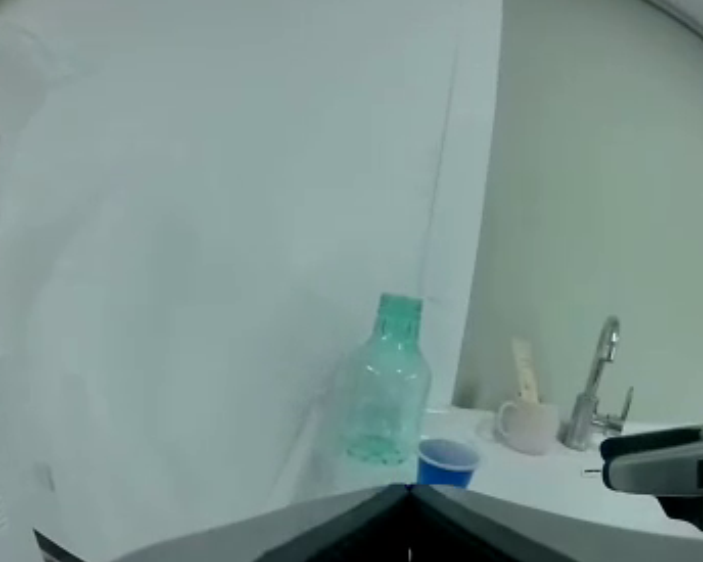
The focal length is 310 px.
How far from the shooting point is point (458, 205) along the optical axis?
1.852 feet

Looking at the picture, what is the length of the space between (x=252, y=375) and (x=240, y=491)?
10.33 inches

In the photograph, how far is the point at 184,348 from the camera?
59.9 cm

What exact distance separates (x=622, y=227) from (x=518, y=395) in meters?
0.622

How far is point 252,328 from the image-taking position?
584mm

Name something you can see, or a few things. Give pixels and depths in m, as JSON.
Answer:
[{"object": "bottle", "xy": [389, 383], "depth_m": 0.403}, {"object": "cup", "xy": [450, 464], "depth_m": 0.263}]

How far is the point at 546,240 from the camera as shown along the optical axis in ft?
2.249

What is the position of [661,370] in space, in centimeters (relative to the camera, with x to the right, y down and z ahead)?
(90.5, 23.2, 60.6)

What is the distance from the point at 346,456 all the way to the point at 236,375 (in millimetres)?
293

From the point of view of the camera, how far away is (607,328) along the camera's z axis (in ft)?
1.228

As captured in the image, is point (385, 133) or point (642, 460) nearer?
point (642, 460)

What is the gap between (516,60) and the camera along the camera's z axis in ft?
2.480

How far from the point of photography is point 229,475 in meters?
0.559

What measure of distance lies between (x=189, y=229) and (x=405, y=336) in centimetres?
49.5

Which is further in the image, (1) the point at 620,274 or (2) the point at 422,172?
(1) the point at 620,274

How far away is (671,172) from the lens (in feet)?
2.207

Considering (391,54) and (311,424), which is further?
(391,54)

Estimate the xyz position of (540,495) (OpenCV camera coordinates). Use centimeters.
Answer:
(25.7, 29.5, 31.0)
